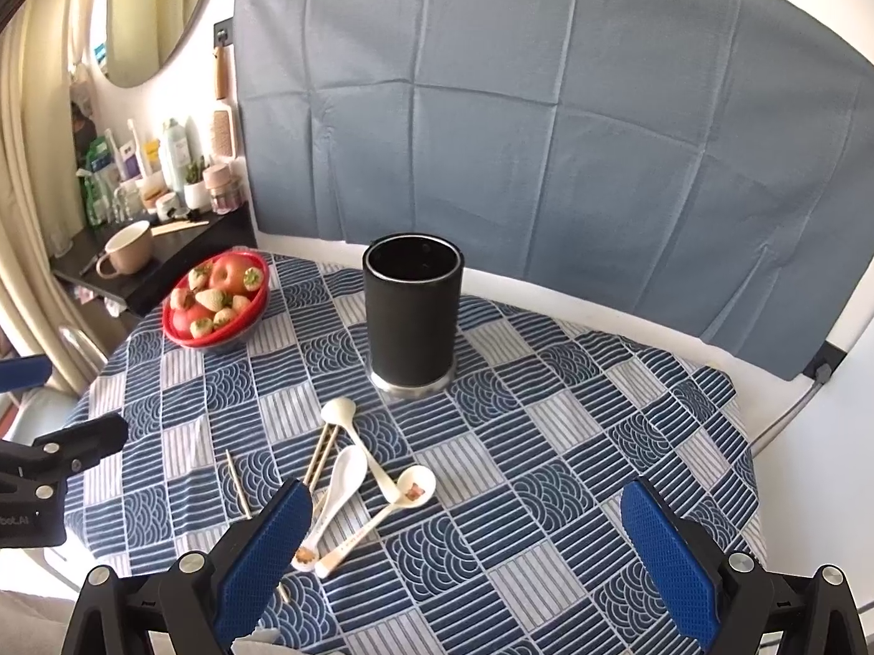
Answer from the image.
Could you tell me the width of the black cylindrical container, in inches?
3.8

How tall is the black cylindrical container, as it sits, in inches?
6.2

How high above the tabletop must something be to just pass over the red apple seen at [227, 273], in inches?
4.2

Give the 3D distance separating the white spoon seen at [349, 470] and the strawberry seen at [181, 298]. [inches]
12.9

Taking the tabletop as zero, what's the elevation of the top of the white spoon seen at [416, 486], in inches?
0.6

